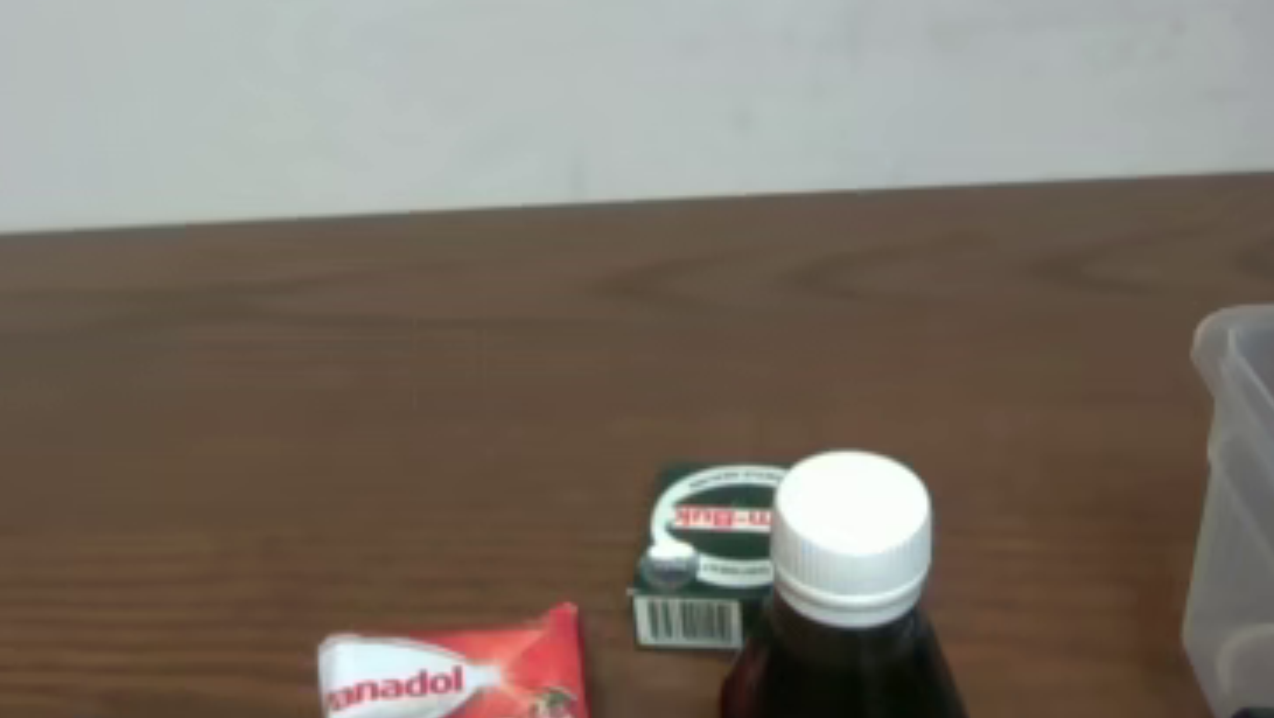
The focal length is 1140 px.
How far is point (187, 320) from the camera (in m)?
0.534
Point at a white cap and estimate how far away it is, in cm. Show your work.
Position in the image: (848, 499)
Edges: (850, 453), (850, 625)
Apparent size = 625 - 453 = 172 px
Real size ~ 3.3 cm
Depth = focal length * real size / apparent size = 1140 * 3.3 / 172 = 21.9 cm
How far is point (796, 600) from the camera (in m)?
0.216
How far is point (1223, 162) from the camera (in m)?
0.600
